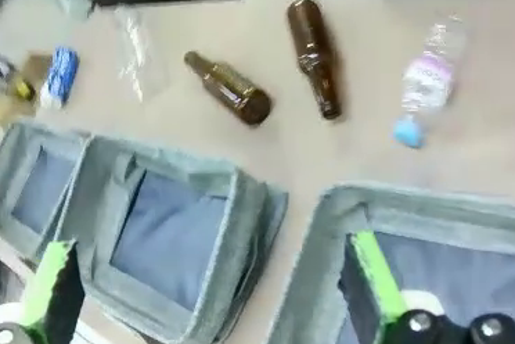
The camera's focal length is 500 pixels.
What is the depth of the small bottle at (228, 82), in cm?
72.7
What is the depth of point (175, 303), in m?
0.625
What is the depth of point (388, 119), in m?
0.578
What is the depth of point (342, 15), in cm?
70.2
